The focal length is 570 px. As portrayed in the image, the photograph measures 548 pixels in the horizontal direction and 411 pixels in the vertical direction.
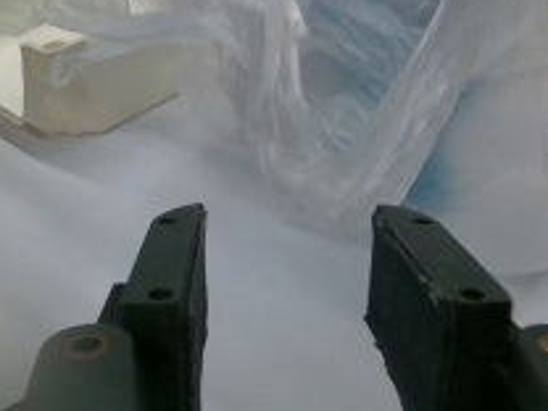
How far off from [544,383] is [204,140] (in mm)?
365

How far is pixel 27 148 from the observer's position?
1.399 ft

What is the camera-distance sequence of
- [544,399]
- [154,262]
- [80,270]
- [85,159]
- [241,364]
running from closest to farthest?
[544,399] < [154,262] < [241,364] < [80,270] < [85,159]

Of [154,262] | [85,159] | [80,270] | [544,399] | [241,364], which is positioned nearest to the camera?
[544,399]

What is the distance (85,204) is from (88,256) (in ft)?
0.171

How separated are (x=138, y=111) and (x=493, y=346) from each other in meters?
0.406

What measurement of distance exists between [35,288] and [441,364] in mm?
280

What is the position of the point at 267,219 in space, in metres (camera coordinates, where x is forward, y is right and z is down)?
(0.340, -0.004, 0.009)

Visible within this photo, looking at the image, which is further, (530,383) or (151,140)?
(151,140)

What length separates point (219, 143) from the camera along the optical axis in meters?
0.409

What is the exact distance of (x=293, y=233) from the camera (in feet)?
1.082

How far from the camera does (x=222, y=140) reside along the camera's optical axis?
0.411 meters

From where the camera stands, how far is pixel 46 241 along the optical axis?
1.115 feet

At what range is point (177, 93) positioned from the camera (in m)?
0.460

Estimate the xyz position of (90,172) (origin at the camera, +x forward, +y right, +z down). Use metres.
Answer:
(0.394, -0.128, -0.023)

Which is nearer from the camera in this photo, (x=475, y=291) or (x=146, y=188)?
(x=475, y=291)

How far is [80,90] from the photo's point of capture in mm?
404

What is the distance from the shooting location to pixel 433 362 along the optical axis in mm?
77

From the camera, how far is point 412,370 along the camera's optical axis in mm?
85

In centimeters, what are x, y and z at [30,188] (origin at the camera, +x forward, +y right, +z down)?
(38.4, -16.8, -1.2)

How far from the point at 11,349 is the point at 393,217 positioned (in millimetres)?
242

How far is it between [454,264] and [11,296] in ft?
0.925

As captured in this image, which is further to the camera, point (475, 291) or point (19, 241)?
point (19, 241)
